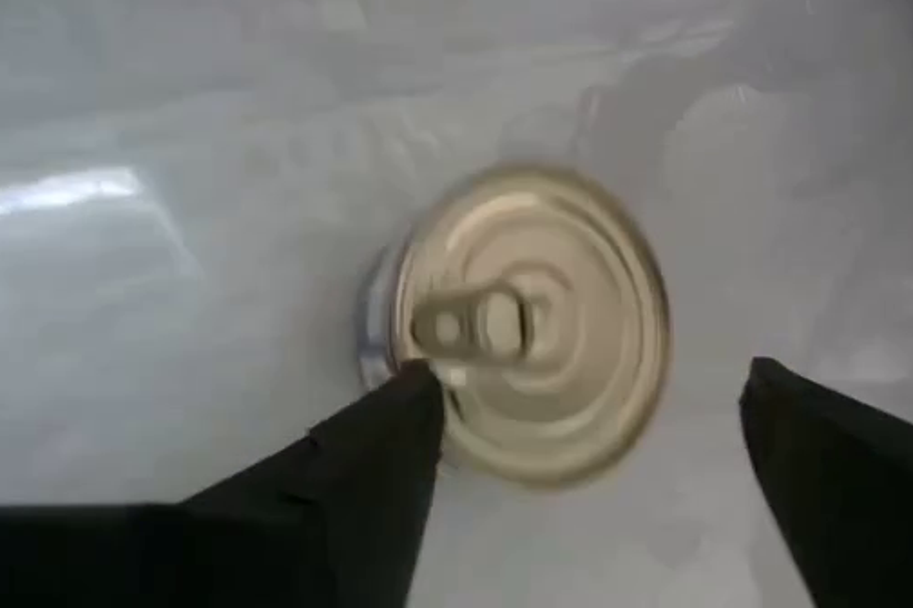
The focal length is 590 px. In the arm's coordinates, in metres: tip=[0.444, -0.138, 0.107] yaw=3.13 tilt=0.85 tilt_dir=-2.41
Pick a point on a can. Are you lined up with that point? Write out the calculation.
Can: pixel (513, 292)
Going straight down, the gripper lands at: (466, 391)
Gap right in the picture ≈ 0.011 m
Gap up in the picture ≈ 0.025 m
Picture right, in the arm's axes = (cos(yaw), sin(yaw)) = (cos(3.13), sin(3.13)) = (-1.000, 0.012)
Picture up, in the arm's axes = (-sin(yaw), cos(yaw)) = (-0.012, -1.000)
Move = gap right · picture right + gap up · picture up = 0.011 · (-1.000, 0.012) + 0.025 · (-0.012, -1.000) = (-0.011, -0.025) m
Goal = tip + move = (0.444, -0.138) + (-0.011, -0.025) = (0.433, -0.163) m
Distance to move = √((-0.011)² + (-0.025)²) = 0.027 m
Lined up (within 0.02 m)? 0.027 ≥ 0.02, so no
